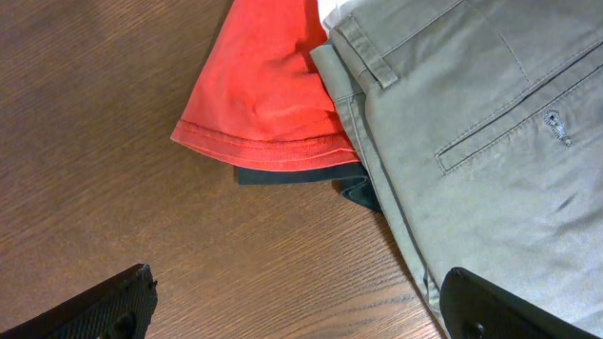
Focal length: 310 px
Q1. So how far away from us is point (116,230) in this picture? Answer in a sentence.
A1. From where the picture was taken, point (116,230) is about 0.227 m away.

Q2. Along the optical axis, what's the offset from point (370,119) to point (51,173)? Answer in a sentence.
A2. The distance from the camera to point (51,173) minus the distance to point (370,119) comes out to 0.037 m.

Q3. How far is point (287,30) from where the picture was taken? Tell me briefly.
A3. Point (287,30) appears at a camera distance of 0.217 m.

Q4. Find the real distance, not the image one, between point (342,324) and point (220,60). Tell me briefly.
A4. The distance from point (342,324) to point (220,60) is 0.209 m.

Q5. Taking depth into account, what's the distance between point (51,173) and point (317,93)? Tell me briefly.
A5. The distance separating point (51,173) and point (317,93) is roughly 0.207 m.

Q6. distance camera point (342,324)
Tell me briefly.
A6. Point (342,324) sits 0.223 m from the camera.

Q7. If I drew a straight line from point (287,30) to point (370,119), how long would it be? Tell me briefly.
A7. Going straight from point (287,30) to point (370,119) covers 0.089 m.

